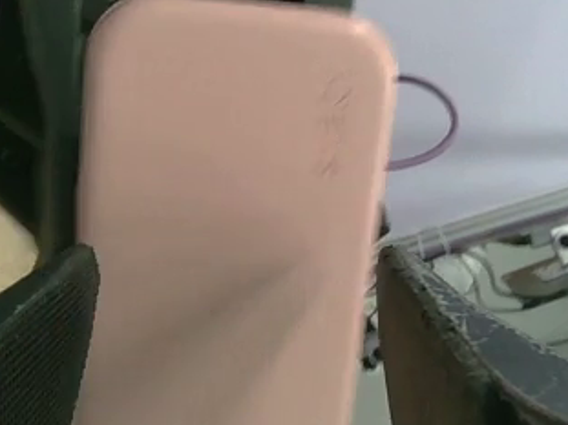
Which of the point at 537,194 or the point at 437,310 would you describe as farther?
the point at 537,194

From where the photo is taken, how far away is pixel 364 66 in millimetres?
155

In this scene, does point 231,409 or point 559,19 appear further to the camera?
point 559,19

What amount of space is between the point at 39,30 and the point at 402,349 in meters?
0.128

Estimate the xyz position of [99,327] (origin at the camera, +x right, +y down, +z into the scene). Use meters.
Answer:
(-0.041, 0.025, 0.161)

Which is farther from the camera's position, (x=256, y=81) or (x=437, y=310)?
(x=256, y=81)

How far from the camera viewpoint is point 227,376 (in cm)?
17.4

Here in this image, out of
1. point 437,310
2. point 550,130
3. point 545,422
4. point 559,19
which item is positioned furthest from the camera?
point 550,130

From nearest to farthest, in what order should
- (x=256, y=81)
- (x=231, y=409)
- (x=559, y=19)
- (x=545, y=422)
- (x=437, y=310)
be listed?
(x=545, y=422), (x=437, y=310), (x=256, y=81), (x=231, y=409), (x=559, y=19)

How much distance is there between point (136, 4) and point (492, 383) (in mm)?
102

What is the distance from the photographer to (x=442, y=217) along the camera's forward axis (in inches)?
42.56

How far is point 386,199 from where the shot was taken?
3.462ft

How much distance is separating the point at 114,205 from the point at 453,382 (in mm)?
86

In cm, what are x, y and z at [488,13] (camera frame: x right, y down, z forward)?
(26.2, -25.5, 89.2)

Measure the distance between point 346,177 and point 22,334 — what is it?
83 millimetres

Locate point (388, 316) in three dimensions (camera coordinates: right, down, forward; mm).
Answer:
(20, 20, 138)

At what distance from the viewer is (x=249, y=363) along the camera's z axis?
0.569 ft

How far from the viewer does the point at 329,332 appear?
0.174 m

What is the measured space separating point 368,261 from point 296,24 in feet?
0.192

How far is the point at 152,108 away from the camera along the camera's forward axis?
14.7 centimetres

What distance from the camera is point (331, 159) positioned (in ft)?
0.526

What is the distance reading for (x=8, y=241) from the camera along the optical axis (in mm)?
792

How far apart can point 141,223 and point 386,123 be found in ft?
0.194
